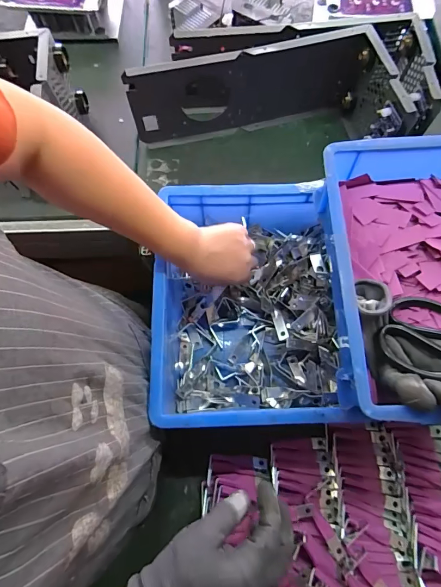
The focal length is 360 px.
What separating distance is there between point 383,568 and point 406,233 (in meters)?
0.41

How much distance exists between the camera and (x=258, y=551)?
29.3cm

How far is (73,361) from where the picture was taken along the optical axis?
0.842 ft

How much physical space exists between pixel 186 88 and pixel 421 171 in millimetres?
401

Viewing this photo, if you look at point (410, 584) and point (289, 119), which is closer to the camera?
point (410, 584)

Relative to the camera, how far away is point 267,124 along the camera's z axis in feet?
2.22

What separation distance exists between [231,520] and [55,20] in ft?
3.08

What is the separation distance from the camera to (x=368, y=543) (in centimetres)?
44.6

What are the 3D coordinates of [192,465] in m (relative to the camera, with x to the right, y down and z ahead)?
(-0.038, 0.235, 0.488)

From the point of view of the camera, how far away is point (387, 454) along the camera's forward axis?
0.48 meters

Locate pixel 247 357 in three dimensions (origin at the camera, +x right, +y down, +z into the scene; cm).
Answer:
(4.1, 9.6, 53.3)

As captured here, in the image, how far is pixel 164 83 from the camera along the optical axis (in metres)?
0.58

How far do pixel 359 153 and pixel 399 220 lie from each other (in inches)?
3.50

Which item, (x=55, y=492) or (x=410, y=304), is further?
(x=410, y=304)

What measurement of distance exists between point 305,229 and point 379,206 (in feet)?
0.44

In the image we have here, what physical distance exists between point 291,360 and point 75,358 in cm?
34.4

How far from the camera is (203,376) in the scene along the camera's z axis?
1.687 feet

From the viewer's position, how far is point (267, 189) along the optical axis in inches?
18.49

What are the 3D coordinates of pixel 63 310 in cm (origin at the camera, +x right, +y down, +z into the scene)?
(-11.4, 1.3, 26.0)

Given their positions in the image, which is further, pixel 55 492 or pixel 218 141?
pixel 218 141

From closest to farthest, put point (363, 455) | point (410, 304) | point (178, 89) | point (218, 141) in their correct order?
point (410, 304) → point (363, 455) → point (178, 89) → point (218, 141)

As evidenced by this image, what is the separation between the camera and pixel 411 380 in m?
0.31

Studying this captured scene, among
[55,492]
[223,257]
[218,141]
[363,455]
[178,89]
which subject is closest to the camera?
[55,492]
